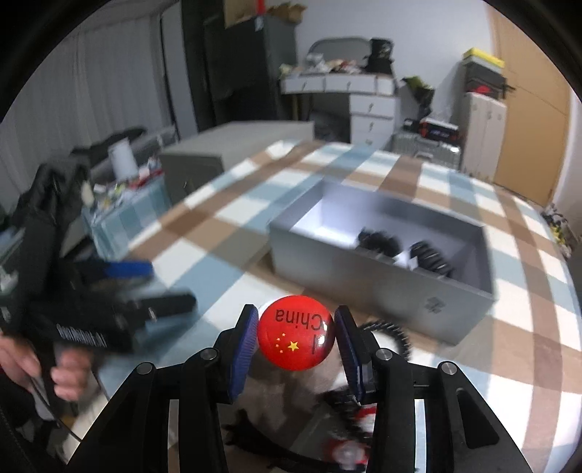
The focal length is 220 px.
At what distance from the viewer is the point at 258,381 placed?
141 millimetres

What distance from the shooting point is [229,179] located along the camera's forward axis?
41.0 cm

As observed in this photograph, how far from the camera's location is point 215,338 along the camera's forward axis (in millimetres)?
168

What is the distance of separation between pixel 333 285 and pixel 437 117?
5.714 ft

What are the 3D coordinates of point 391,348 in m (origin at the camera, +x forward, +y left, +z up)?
(0.151, -0.073, -0.073)

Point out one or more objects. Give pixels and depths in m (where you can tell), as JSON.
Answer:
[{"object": "grey box", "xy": [364, 280], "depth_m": 0.156}, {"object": "round red badge", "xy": [295, 338], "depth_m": 0.104}, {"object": "grey cabinet", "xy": [226, 153], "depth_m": 0.424}, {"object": "black coil band", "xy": [391, 329]}]

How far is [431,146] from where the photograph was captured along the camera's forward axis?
1072 mm

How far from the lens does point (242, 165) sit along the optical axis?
0.45 metres

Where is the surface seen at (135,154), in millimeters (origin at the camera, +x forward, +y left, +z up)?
(1149, 1132, 684)

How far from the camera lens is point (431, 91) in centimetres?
114.6

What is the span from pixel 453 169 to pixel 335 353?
4.719ft

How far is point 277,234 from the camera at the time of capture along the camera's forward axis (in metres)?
0.18

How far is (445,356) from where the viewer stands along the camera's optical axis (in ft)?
0.45

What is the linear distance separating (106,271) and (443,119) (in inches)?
74.11

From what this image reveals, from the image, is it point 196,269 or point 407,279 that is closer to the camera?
point 407,279

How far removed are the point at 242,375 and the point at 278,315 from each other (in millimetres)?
40

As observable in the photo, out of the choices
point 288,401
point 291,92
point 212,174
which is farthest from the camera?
point 291,92
